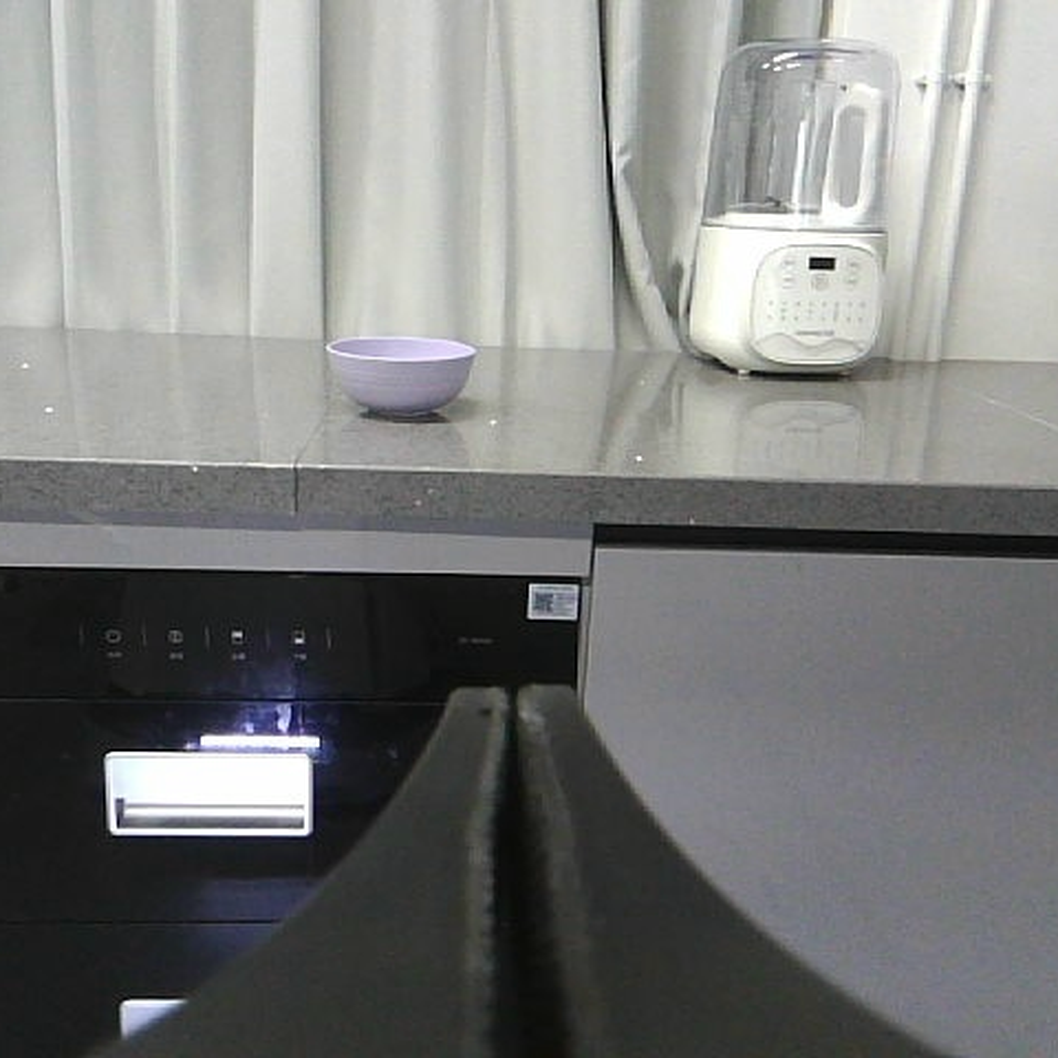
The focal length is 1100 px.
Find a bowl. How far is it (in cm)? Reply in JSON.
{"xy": [393, 375], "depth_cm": 93.5}
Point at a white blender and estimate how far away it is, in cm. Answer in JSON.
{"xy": [790, 258], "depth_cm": 120.5}
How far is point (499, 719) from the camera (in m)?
0.107
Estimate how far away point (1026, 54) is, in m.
1.358
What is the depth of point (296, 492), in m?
0.813
